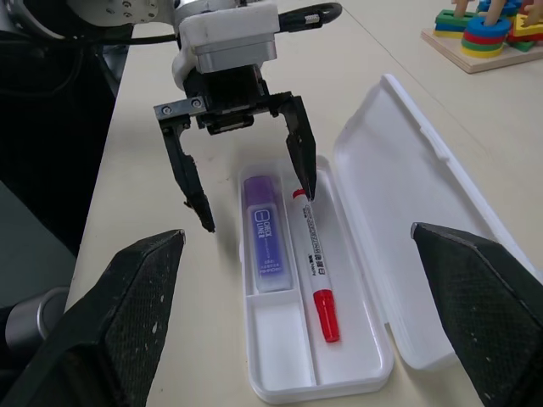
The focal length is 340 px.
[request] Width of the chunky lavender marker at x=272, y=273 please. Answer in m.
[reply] Approximately 0.025m.
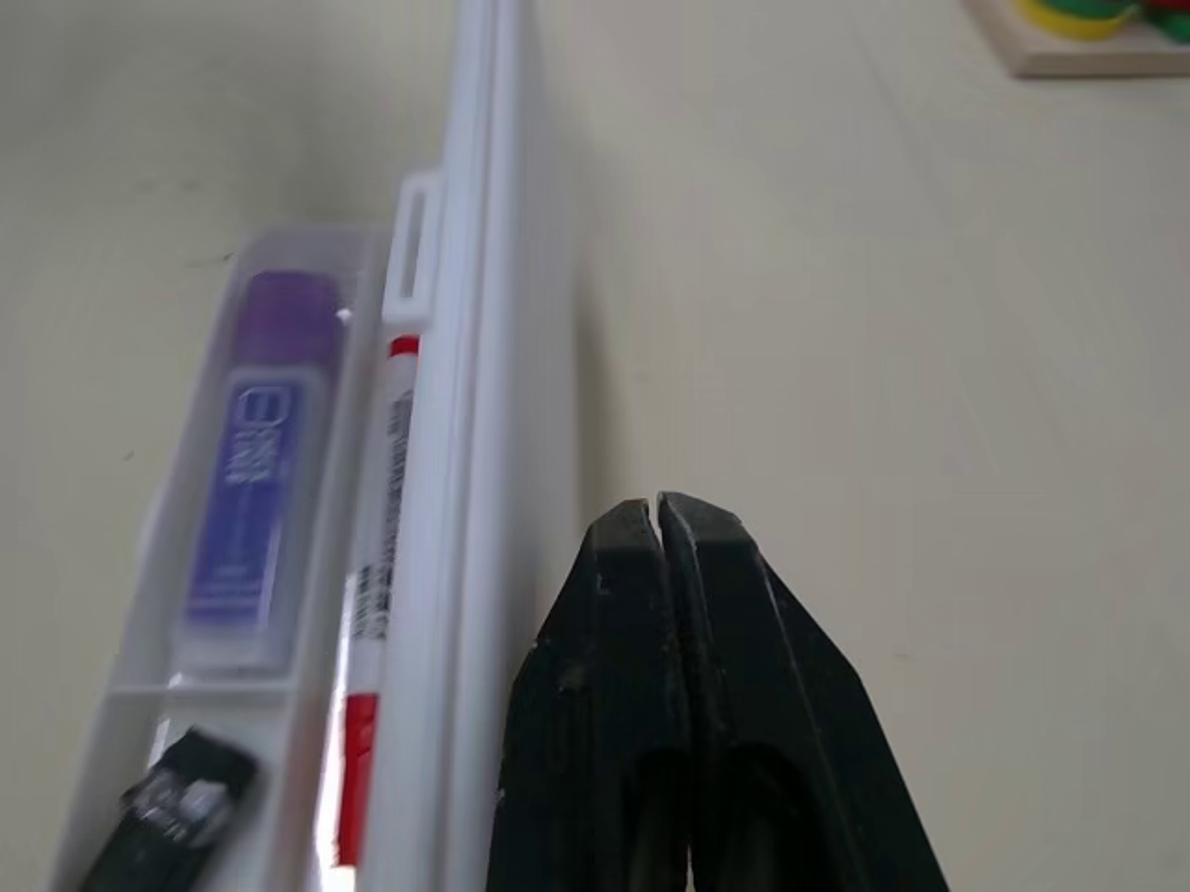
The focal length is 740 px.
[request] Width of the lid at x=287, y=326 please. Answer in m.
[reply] Approximately 0.027m.
